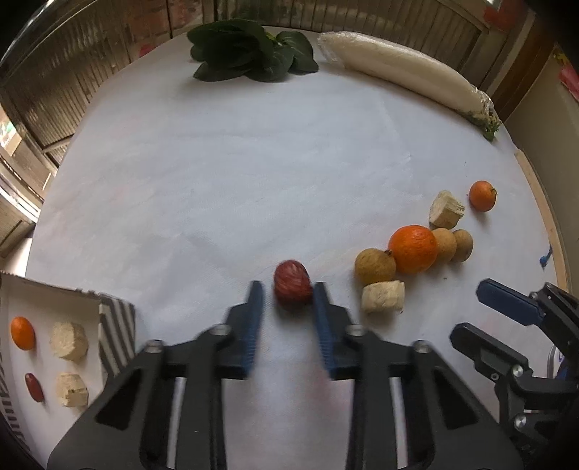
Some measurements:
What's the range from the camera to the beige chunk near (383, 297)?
110 millimeters

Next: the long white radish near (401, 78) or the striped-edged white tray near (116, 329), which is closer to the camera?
The striped-edged white tray

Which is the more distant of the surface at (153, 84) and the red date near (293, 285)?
The surface at (153, 84)

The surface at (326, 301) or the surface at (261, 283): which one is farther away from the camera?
The surface at (261, 283)

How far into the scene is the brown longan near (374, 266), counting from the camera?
119 millimeters

